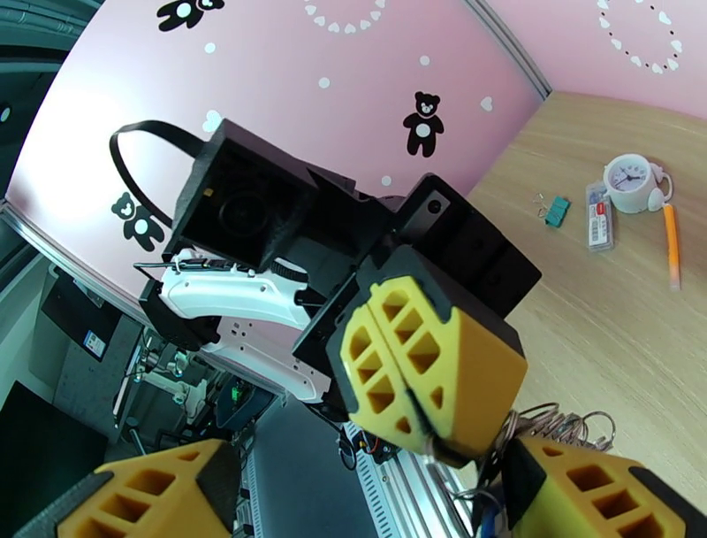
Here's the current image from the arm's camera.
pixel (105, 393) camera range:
289.0 centimetres.
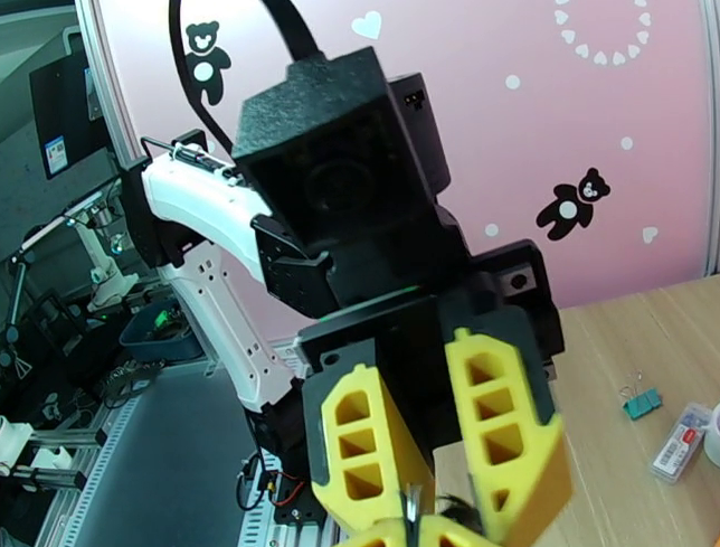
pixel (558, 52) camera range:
63.6 centimetres.
